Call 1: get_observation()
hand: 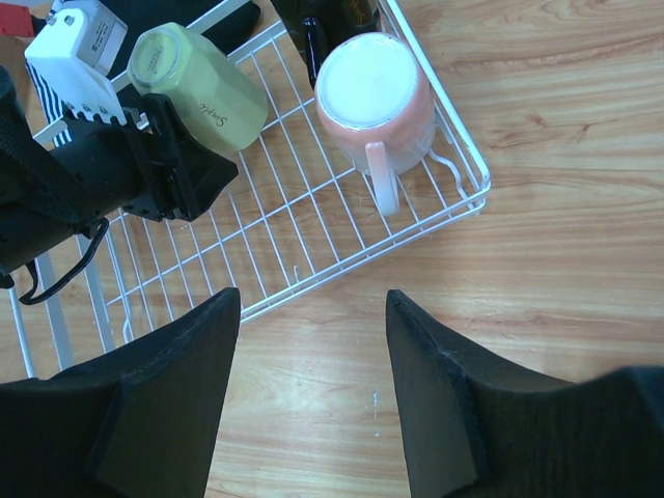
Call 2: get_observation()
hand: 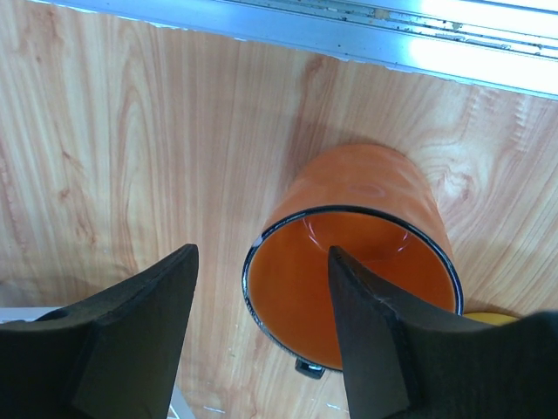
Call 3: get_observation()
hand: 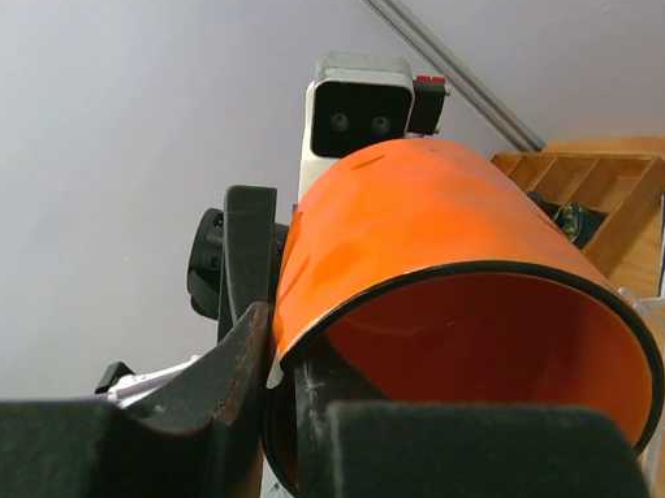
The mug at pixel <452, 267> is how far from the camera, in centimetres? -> 9.4
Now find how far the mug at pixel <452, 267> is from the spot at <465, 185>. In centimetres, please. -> 3.8
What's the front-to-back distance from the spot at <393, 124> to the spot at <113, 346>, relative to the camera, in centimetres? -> 58.1
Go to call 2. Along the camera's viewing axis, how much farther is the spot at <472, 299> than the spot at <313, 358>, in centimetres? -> 6.1
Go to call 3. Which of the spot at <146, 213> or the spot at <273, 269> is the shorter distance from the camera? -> spot at <273, 269>
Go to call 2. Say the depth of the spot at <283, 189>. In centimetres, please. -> 21.9
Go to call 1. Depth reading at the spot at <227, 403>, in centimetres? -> 43.1
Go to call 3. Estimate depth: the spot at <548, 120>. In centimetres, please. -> 87.4
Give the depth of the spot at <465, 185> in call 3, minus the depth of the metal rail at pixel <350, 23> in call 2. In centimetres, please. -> -4.6
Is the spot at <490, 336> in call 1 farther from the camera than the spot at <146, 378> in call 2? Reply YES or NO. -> YES
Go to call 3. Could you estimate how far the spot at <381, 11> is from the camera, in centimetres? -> 84.7
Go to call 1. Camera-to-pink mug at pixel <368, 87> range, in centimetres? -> 28.1
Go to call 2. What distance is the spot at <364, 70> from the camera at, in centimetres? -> 17.3
